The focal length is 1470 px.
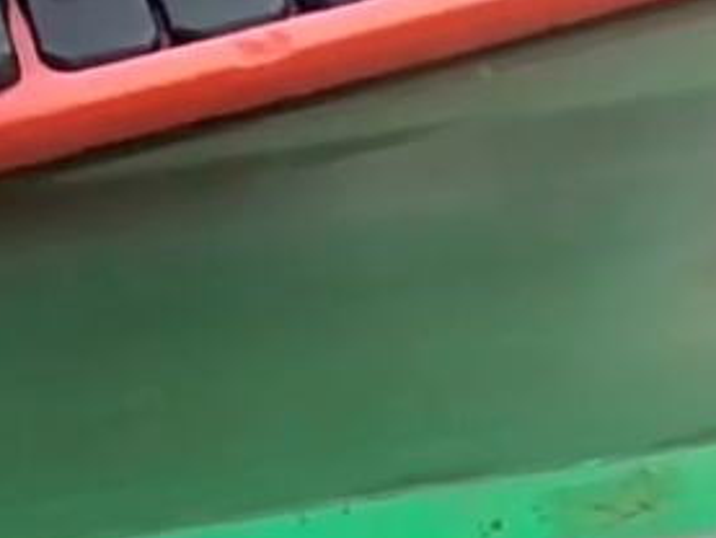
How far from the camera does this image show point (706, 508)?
0.46 m

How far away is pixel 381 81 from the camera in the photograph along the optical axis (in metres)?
0.67

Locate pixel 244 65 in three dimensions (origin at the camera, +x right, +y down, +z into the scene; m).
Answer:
(-0.049, -0.087, 0.633)

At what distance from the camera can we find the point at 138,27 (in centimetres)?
64.3

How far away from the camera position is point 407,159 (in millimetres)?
676

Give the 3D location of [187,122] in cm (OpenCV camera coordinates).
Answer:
(-7.4, -6.3, 63.6)

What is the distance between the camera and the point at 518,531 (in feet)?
1.51

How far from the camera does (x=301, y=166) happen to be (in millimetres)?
660

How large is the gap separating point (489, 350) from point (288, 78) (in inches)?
6.27

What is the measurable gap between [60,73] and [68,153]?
0.111 feet

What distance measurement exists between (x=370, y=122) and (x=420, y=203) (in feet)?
0.14

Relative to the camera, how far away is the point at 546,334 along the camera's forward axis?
27.74 inches

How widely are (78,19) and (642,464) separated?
0.32 metres

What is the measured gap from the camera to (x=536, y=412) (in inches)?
27.55

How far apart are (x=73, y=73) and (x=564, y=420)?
0.28 meters

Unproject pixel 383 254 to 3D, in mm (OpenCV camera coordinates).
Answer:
(11, -6, 673)

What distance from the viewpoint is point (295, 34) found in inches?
25.10
